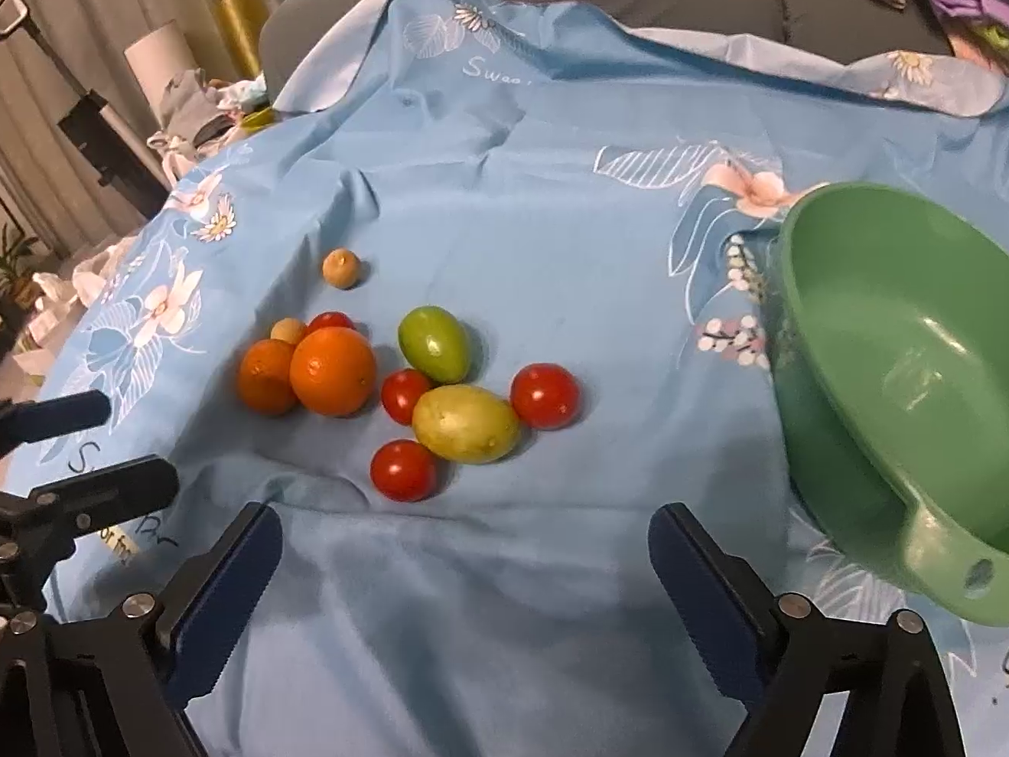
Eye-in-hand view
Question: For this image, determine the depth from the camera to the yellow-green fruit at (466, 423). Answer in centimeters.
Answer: About 19.2 cm.

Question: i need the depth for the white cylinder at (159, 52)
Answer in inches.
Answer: It's about 29.8 in away.

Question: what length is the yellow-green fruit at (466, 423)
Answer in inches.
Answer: About 1.8 in.

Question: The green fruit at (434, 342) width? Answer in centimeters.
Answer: Looks like 3.2 cm.

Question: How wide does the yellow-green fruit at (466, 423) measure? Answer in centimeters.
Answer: 3.3 cm wide.

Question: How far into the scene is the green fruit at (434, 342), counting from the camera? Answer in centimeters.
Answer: It's 22.8 cm away.

